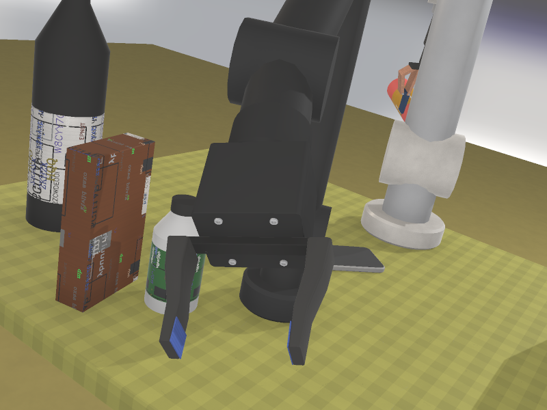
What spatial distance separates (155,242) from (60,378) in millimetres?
956

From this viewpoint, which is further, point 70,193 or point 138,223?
point 138,223

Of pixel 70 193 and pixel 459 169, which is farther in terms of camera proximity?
pixel 459 169

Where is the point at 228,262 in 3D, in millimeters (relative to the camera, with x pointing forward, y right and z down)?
(402, -30, 38)

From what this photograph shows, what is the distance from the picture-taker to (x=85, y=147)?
0.596 meters

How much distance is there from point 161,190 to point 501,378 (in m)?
0.586

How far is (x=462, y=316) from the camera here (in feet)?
2.590

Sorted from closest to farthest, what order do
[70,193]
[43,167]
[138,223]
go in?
[70,193] < [138,223] < [43,167]

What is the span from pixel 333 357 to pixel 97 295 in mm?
258

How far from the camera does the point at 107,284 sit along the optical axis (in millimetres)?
660

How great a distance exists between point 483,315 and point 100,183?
1.701 ft

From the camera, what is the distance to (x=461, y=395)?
0.626 m

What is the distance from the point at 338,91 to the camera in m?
0.638

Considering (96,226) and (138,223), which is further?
(138,223)

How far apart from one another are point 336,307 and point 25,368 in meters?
1.002

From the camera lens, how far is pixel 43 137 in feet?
2.454

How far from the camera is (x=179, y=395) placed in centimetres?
54.3

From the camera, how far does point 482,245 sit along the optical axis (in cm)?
104.6

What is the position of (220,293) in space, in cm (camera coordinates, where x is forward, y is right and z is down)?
(72.5, -6.3, 10.5)

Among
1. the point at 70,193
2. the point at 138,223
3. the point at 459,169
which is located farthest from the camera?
the point at 459,169

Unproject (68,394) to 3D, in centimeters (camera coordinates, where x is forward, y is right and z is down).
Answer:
(139.5, -46.8, 43.3)

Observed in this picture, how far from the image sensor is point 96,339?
0.596 meters

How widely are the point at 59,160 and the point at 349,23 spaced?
0.389 meters
